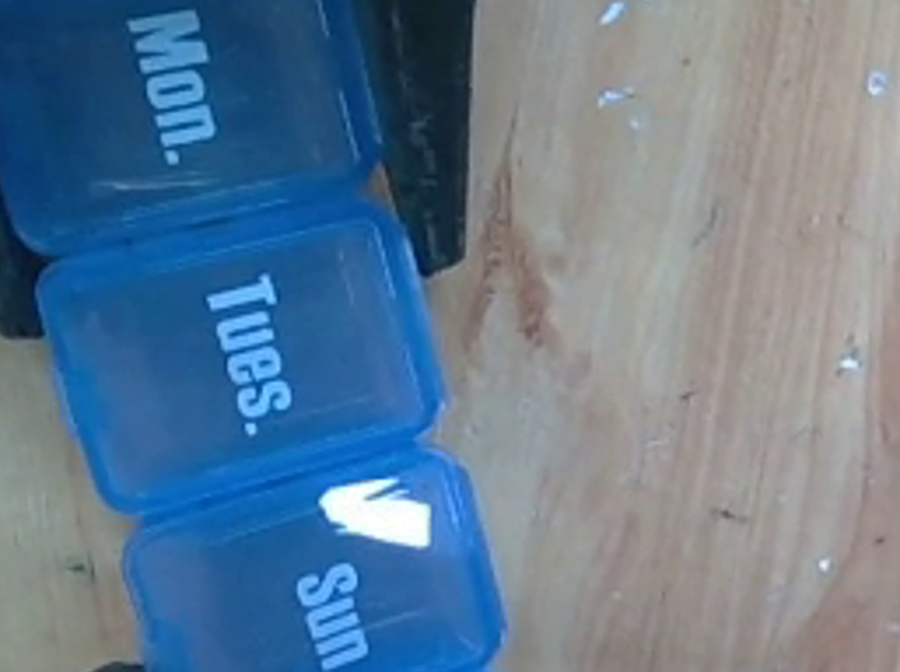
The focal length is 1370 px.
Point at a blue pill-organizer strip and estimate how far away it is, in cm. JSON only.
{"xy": [173, 99], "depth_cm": 13.9}
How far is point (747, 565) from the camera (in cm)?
19.8
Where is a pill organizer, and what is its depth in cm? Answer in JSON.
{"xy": [257, 351], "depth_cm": 14.7}
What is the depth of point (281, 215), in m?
0.146
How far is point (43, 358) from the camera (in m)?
0.161
